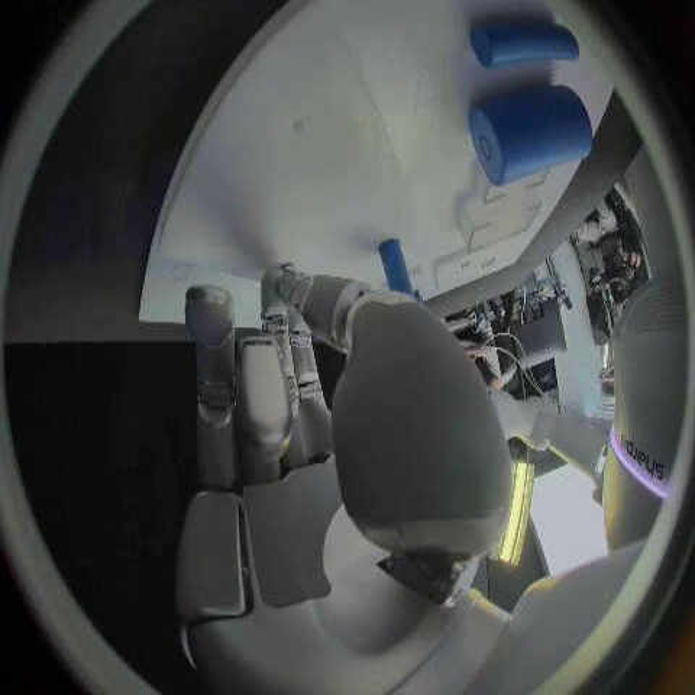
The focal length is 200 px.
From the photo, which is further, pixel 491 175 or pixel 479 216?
pixel 479 216

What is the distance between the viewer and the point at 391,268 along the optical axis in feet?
0.41

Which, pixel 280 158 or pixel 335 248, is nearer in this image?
pixel 280 158

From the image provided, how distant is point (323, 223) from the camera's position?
0.348 feet

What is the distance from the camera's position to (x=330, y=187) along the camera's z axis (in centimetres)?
8.3

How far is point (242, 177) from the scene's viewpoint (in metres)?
0.06

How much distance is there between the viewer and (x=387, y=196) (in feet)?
0.32

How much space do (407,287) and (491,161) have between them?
0.08 m

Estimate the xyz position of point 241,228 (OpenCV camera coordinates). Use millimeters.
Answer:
(-55, -52, 90)

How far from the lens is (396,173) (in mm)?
82

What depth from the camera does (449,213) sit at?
119mm

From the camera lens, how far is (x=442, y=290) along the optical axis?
31.0 cm

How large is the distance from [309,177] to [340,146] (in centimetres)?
1.8

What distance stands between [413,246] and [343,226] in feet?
0.25

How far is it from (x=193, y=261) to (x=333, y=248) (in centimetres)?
9.7

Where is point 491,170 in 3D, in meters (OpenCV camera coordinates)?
(0.074, -0.070, 0.064)

